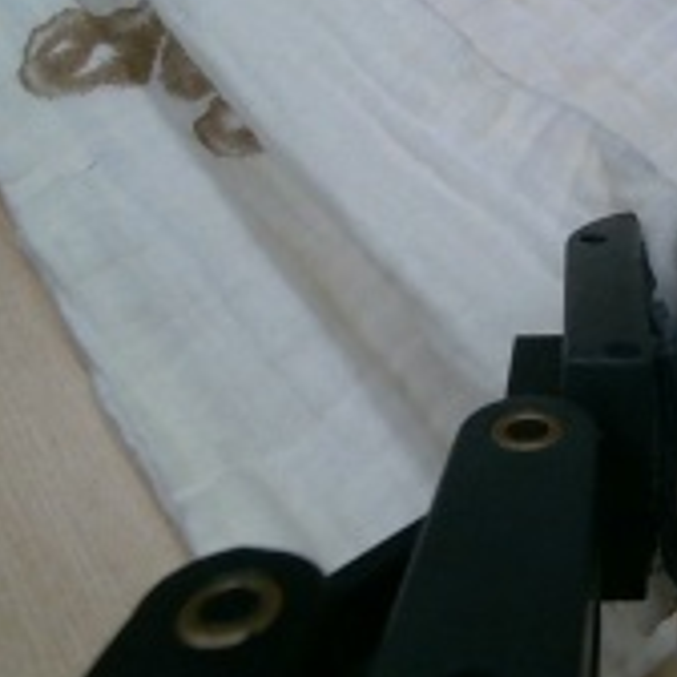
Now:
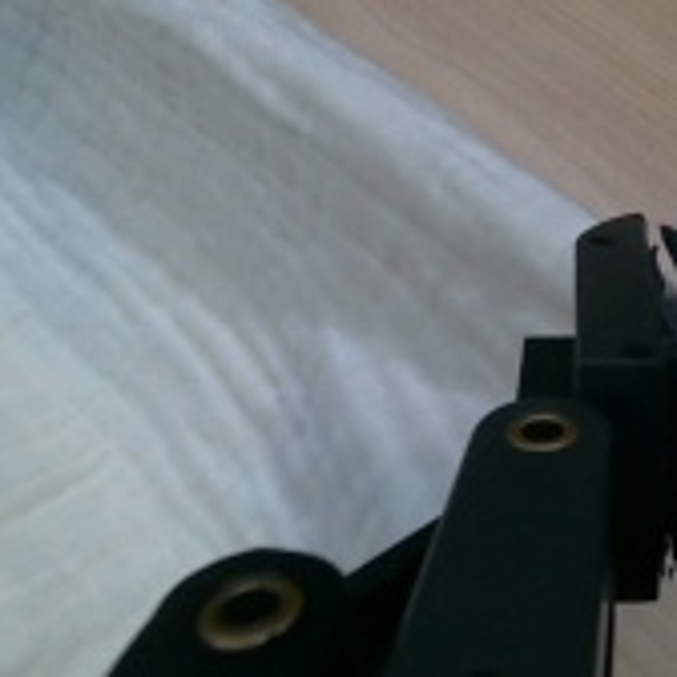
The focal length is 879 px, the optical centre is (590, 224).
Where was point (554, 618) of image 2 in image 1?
on the gripper
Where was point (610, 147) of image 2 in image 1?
out of view
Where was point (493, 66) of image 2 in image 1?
out of view
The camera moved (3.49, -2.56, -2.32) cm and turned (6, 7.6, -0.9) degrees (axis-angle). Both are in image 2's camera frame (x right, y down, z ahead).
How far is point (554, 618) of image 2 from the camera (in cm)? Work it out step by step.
In image 1: it moves with the camera, so can't triangulate
Depth ~ 5.1 cm
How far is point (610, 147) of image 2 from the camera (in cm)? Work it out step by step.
In image 1: out of view, so can't triangulate
Depth ~ 23.4 cm
